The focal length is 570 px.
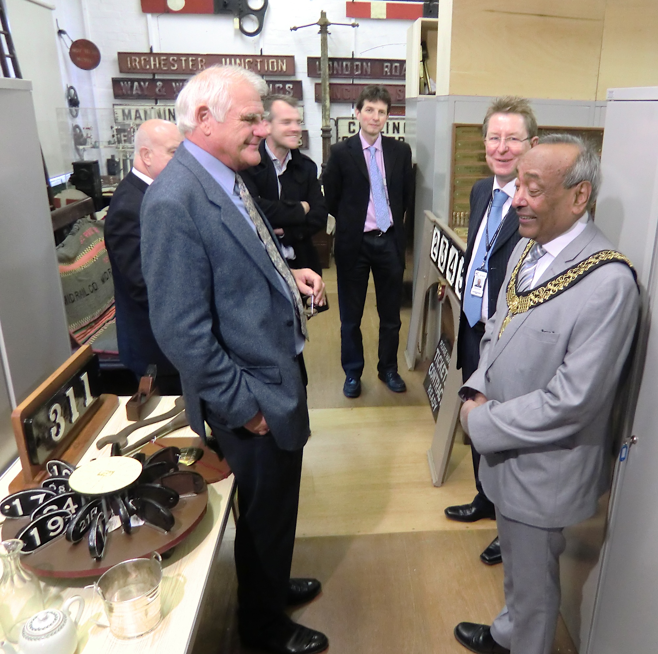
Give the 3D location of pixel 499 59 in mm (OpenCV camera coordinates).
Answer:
(946, -1484, 3176)

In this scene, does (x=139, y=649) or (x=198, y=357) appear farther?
(x=198, y=357)

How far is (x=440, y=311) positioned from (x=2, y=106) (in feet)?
8.97

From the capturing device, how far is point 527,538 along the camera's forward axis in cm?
163

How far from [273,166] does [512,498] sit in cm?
210

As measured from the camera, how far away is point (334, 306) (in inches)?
229

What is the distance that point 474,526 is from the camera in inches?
104

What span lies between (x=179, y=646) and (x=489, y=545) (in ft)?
5.54

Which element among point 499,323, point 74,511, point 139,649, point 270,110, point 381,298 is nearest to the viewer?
point 139,649

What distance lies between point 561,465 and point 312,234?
6.77 ft

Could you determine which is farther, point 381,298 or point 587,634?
point 381,298

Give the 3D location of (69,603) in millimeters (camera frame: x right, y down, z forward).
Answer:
(-528, 562, 1167)

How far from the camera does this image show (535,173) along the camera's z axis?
146 centimetres

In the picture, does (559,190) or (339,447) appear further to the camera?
(339,447)

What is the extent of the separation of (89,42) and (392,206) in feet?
16.6

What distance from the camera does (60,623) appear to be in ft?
3.65

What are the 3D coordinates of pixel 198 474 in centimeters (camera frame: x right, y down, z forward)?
(-35, 40, 154)

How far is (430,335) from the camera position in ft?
13.7

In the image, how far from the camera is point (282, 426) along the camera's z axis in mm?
1619

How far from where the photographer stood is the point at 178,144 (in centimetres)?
246

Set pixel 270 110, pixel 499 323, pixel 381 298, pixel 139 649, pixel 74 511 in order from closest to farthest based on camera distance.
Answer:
pixel 139 649 → pixel 74 511 → pixel 499 323 → pixel 270 110 → pixel 381 298

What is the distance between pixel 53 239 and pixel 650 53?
10.9 ft

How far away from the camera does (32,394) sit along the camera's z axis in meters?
1.64
